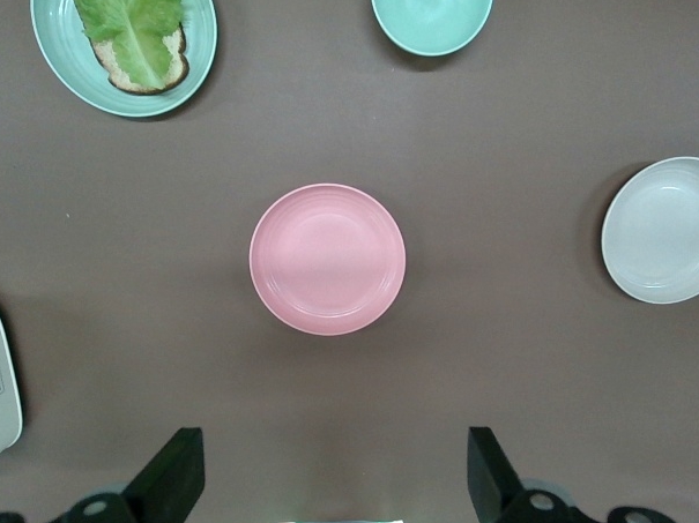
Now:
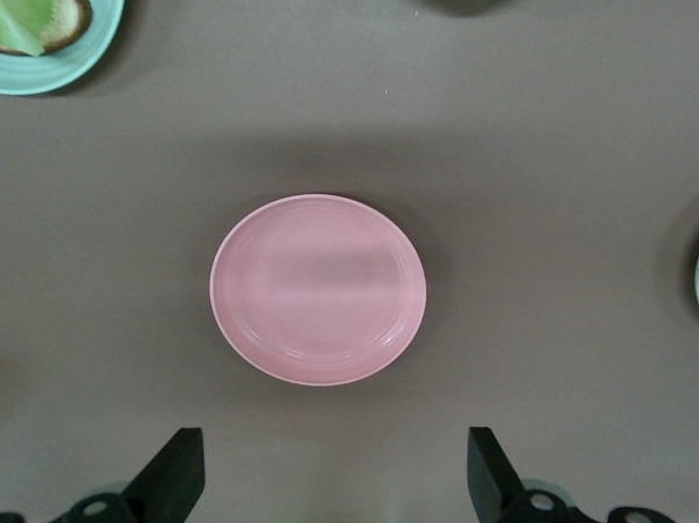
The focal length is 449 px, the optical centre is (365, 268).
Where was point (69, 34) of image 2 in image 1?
[175, 80]
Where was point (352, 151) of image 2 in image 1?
[352, 157]
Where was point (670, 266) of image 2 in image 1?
[583, 241]
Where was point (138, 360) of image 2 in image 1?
[188, 317]
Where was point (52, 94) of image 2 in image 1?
[156, 118]
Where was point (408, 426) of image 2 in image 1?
[396, 378]
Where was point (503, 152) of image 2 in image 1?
[454, 158]
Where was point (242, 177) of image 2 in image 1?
[276, 174]
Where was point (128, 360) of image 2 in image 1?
[181, 317]
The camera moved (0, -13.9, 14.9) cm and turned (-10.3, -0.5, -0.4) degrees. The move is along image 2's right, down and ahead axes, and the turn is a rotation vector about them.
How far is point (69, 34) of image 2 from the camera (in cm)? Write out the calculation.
In image 1: (175, 80)
Lens distortion: small
With the camera's turn undone = (175, 80) rotated by (10.3, 0.5, 0.4) degrees = (163, -24)
Disparity in x = 163 - 69 = 94 px
Pixels from centre = 163 - 365 = -202 px
Depth = (focal length · move right - pixels from centre · move ahead) / disparity = (449 · 0 - (-202) · 14.9) / 94 = (0 - (-3009.8)) / 94 = 3009.8 / 94 = 32.0 cm
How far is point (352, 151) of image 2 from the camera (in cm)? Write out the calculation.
In image 1: (352, 157)
Lens distortion: small
With the camera's turn undone = (352, 157) rotated by (10.3, 0.5, 0.4) degrees = (356, 66)
Disparity in y = 66 - 151 = -85 px
Pixels from centre = 66 - 268 = -202 px
Depth = (focal length · move down - pixels from centre · move ahead) / disparity = (449 · (-13.9) - (-202) · 14.9) / (-85) = (-6241.1 - (-3009.8)) / (-85) = -3231.3 / (-85) = 38.0 cm
